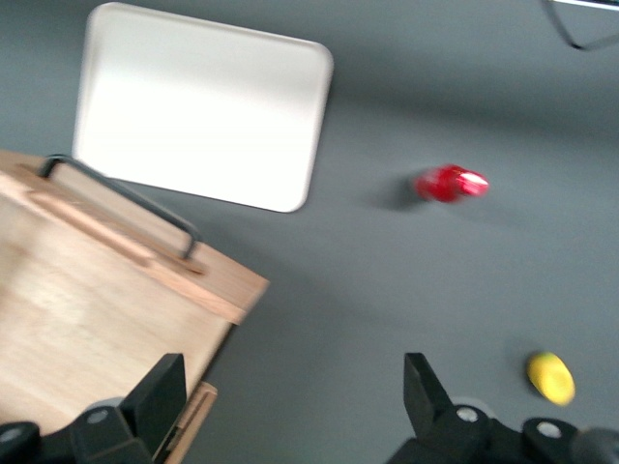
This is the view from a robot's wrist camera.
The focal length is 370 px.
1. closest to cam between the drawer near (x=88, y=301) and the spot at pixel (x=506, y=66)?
the drawer near (x=88, y=301)
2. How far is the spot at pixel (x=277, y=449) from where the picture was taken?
0.664 metres
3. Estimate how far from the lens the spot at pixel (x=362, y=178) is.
0.613 metres
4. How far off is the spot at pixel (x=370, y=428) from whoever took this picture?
0.657 metres
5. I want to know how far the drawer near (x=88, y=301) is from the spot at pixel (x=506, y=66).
0.685 metres
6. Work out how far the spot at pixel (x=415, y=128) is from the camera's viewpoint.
0.603 metres
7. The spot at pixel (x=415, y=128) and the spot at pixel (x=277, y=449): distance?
0.609 metres
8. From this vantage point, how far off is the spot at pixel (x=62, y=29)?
0.597 metres
